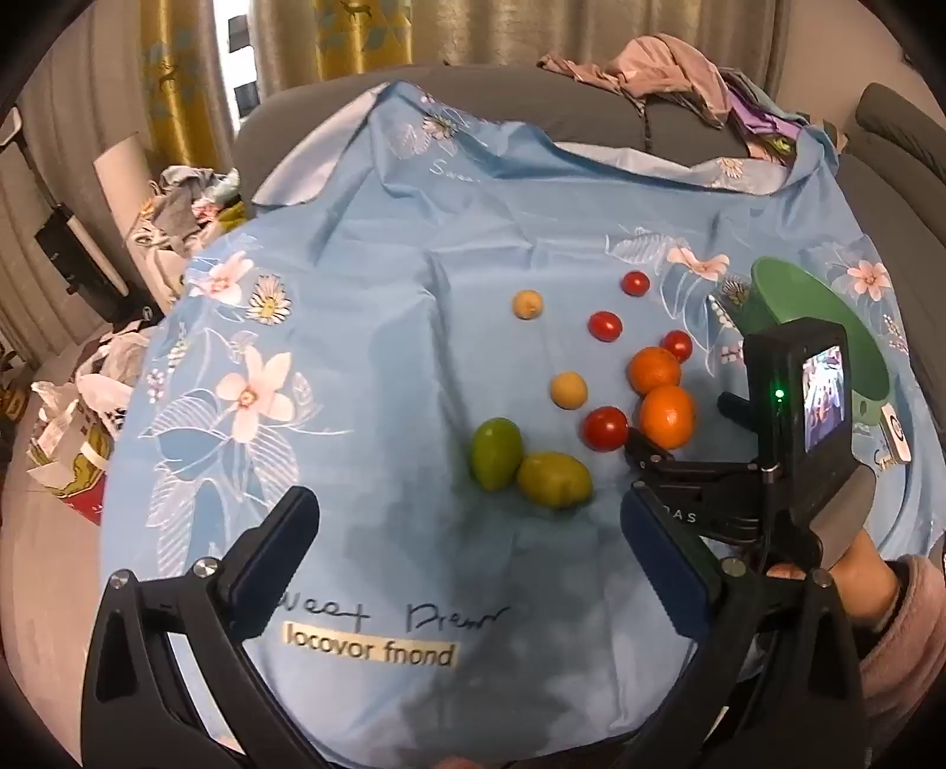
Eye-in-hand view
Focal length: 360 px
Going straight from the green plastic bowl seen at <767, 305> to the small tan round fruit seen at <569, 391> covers 19 centimetres.
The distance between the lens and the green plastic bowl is 23 centimetres.
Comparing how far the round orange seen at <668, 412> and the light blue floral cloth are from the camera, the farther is the light blue floral cloth.
